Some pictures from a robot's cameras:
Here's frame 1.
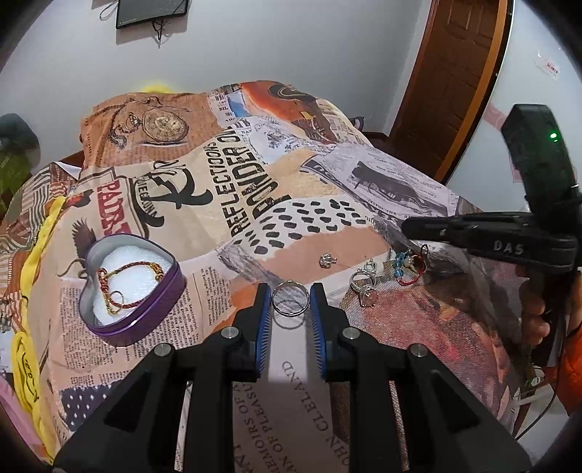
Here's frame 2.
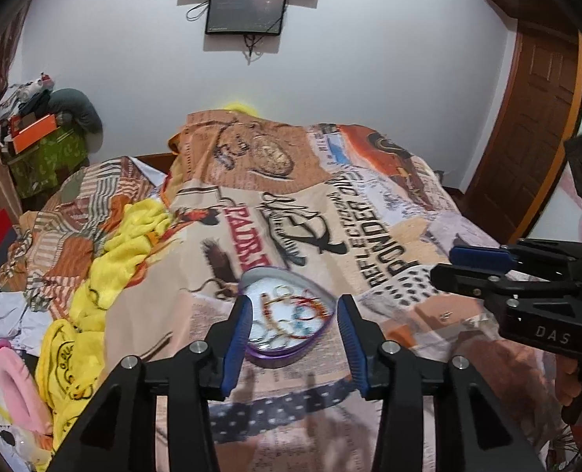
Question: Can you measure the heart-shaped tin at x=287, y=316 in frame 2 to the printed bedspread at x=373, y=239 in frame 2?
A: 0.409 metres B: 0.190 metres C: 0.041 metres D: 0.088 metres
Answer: B

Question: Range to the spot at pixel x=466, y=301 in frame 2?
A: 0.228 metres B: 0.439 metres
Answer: A

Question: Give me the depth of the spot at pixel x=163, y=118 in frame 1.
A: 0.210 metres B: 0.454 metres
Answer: B

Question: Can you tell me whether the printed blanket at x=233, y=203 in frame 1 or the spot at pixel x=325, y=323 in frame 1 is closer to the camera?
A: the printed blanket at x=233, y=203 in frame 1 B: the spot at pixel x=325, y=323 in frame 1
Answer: B

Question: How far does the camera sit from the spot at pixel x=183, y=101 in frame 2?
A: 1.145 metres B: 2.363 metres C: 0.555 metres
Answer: A

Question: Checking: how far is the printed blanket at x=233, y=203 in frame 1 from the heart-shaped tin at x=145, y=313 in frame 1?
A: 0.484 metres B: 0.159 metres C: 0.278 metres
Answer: B

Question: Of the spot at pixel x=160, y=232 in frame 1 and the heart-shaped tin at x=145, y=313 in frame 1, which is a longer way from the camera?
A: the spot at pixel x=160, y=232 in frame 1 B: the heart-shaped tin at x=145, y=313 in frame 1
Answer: A

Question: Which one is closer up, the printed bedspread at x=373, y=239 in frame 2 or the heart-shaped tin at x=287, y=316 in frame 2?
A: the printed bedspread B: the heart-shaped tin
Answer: B

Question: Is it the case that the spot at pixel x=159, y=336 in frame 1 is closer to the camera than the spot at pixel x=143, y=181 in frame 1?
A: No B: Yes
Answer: B

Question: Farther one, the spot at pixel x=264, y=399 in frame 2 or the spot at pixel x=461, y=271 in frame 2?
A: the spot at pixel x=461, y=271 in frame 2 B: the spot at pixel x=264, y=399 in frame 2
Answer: B

